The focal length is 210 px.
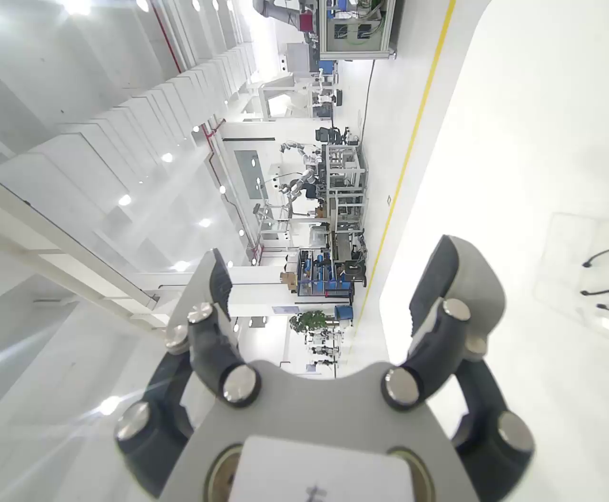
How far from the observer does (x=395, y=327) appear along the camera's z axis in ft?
2.49

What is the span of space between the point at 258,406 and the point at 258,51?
352.88 inches

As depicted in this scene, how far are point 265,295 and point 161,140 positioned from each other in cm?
399.9

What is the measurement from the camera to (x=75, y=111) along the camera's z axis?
126.31 inches

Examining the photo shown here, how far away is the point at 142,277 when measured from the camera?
3915 millimetres

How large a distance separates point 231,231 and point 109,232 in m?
3.68

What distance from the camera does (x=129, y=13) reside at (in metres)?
3.77

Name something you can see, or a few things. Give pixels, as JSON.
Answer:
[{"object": "faint clear sheet", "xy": [561, 238]}]

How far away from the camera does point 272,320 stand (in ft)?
23.05

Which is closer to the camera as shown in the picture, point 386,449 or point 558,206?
point 386,449

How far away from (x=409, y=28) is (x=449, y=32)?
2.566 ft

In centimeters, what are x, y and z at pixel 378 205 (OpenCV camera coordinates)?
(90.1, -47.7, 347.7)

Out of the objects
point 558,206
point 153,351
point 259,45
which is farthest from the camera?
point 259,45

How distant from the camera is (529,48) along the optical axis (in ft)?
0.83

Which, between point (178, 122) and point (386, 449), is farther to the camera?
point (178, 122)

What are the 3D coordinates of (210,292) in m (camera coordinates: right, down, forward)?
(-0.055, 0.028, 0.102)

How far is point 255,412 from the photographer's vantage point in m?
0.06

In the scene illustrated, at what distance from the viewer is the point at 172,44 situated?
455.3cm
